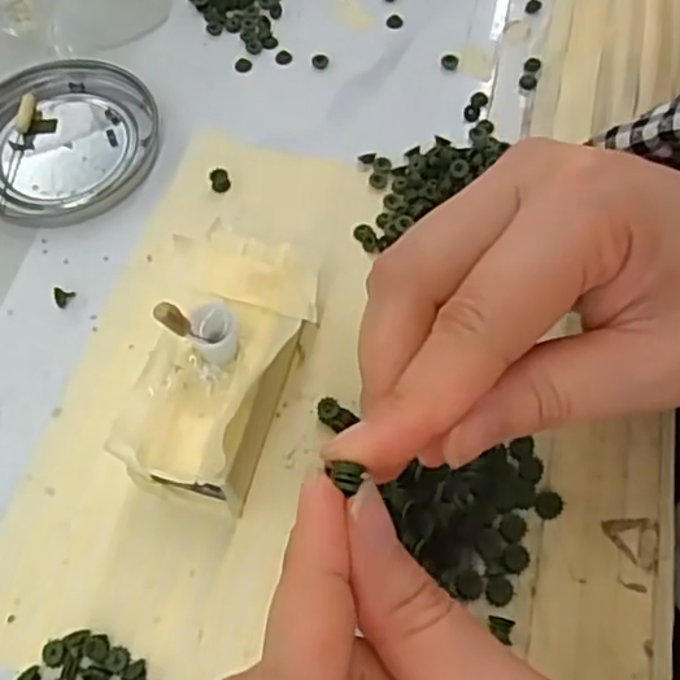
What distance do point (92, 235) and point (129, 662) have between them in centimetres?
14.8

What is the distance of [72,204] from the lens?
0.295m

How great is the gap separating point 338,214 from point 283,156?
0.120 ft

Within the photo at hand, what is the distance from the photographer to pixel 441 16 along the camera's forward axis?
1.104 ft

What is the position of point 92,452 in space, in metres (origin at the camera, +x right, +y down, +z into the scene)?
(-0.080, 0.035, 0.254)

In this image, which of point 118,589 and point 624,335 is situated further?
point 118,589

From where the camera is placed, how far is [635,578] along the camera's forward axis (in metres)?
0.234

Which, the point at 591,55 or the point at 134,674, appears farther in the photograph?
the point at 591,55

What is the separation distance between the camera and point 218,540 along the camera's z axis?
24.2cm

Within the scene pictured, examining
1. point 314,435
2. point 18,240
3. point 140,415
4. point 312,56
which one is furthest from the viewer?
point 312,56

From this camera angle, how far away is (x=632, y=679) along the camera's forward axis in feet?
0.731

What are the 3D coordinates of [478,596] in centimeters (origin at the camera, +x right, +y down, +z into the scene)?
(4.0, 7.3, 23.2)

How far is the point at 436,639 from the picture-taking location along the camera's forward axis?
0.515ft

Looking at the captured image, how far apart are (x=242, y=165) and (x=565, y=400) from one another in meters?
0.175

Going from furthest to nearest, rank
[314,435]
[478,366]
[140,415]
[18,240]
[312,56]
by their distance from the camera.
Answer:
[312,56] → [18,240] → [314,435] → [140,415] → [478,366]

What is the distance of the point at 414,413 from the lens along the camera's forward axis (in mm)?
167

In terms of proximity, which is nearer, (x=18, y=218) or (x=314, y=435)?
(x=314, y=435)

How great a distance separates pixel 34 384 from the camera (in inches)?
10.50

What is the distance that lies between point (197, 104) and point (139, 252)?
0.073m

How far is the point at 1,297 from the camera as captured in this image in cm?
28.0

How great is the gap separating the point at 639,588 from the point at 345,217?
157 millimetres

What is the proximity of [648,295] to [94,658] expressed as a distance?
0.583ft

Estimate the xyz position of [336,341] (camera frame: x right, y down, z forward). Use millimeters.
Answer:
(-1, 0, 268)
